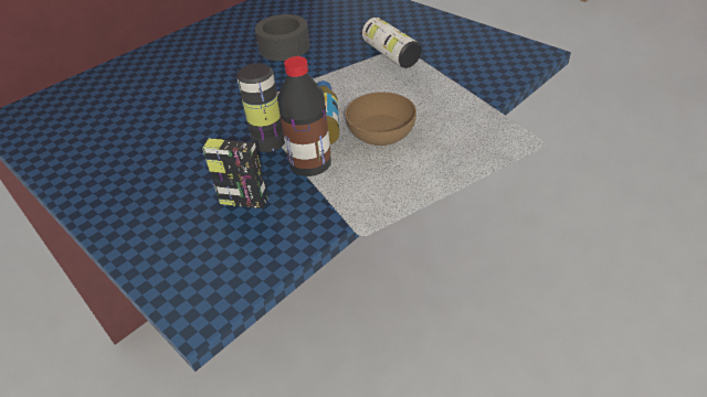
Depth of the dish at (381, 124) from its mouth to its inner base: 3.5 centimeters
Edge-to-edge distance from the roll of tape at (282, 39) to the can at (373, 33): 11.0 centimeters
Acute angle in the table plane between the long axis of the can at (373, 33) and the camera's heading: 29 degrees
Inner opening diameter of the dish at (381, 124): 10.9 centimeters
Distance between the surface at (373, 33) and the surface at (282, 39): 17.8 centimeters
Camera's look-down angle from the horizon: 44 degrees
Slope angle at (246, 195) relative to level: 90 degrees
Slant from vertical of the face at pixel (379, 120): 89 degrees
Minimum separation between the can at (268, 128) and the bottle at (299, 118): 2.7 centimeters
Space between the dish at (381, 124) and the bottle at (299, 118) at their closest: 4.5 centimeters
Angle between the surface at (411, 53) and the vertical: 0 degrees
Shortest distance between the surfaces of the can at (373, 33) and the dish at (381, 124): 12.9 centimeters
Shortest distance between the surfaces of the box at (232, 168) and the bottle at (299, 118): 6.4 centimeters
